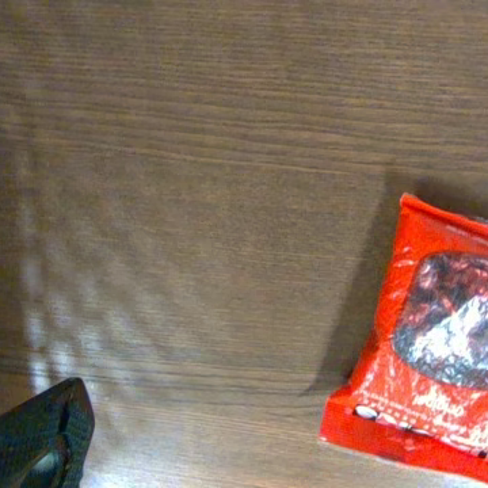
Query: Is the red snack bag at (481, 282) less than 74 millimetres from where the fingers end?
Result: No.
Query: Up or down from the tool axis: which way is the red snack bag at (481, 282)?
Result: Down.
